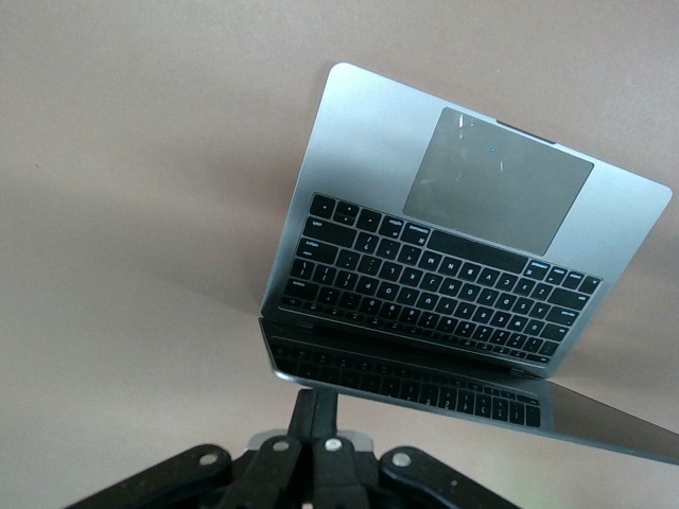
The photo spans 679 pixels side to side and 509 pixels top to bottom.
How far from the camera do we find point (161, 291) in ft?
1.097

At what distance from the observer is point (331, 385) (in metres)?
0.211

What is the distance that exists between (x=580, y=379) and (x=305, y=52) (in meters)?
0.408

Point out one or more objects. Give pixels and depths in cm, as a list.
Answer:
- laptop (446,265): 34.5 cm

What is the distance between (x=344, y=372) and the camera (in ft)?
0.791

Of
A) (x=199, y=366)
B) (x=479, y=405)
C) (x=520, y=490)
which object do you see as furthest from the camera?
(x=520, y=490)

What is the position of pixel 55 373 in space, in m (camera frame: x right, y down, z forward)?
(-0.251, 0.100, 0.357)

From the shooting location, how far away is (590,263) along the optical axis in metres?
0.362

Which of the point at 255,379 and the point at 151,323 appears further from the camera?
the point at 255,379

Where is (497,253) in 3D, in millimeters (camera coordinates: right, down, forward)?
(130, -4, 345)

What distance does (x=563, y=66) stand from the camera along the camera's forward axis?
293 mm

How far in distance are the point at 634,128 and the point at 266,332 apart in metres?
0.323

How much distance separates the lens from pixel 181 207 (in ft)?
1.009

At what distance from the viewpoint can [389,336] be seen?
37.1 cm

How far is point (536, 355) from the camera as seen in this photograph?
40.1cm

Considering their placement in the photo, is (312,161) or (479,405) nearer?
(479,405)

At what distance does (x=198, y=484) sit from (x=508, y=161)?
0.976 ft

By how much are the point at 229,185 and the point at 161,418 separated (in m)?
0.241
